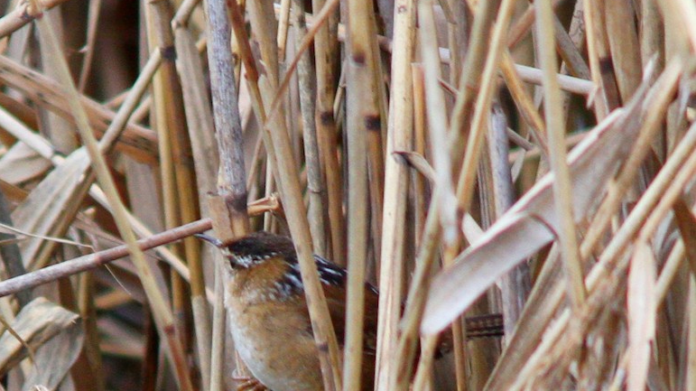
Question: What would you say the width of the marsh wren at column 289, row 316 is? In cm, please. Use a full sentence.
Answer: The marsh wren at column 289, row 316 has a width of 5.9 cm.

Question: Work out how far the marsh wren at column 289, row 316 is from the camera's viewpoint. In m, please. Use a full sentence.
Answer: The marsh wren at column 289, row 316 has a depth from the camera of 0.710 m.

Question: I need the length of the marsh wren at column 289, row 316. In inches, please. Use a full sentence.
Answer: Physically, the marsh wren at column 289, row 316 is about 5.2 in in length.

